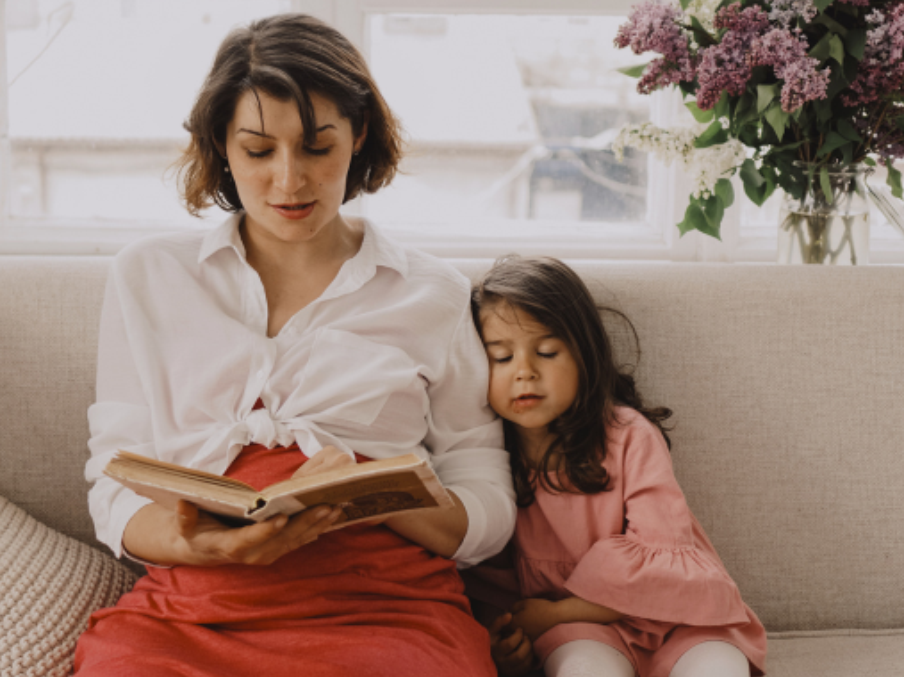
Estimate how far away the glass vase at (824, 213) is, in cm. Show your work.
Edges: (824, 166), (824, 264)
True span ≈ 16.1 cm
Span in pixels = 264 − 166 = 98 px
Focal length ≈ 1110 px
Depth = focal length × true span / span in pixels = 1110 × 16.1 / 98 = 182.4 cm
